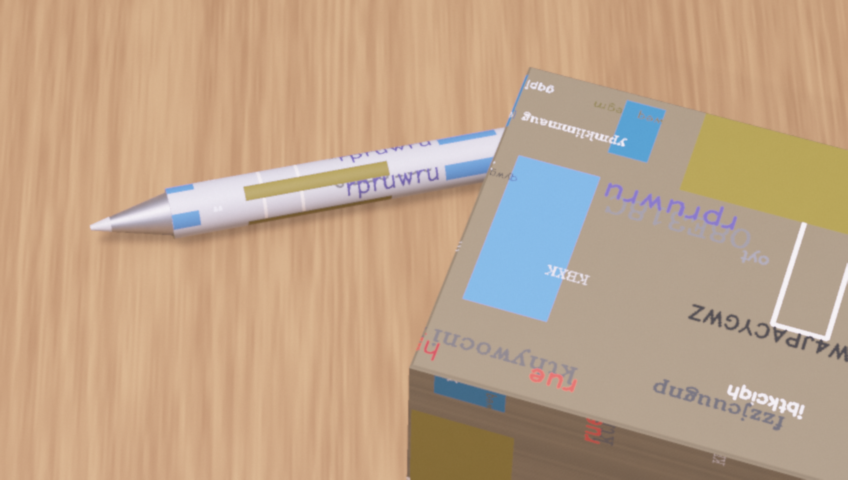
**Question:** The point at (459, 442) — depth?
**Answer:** Approximately 74.8 centimeters.

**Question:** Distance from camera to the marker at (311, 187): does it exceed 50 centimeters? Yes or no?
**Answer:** Yes.

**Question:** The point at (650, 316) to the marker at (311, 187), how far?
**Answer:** Approximately 12.1 centimeters.

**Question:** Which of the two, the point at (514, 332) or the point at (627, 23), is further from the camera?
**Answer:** The point at (627, 23).

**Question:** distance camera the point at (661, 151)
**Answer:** Approximately 76.8 centimeters.

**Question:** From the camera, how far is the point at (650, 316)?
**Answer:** Approximately 73.8 centimeters.

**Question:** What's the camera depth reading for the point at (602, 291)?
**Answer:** Approximately 74.2 centimeters.

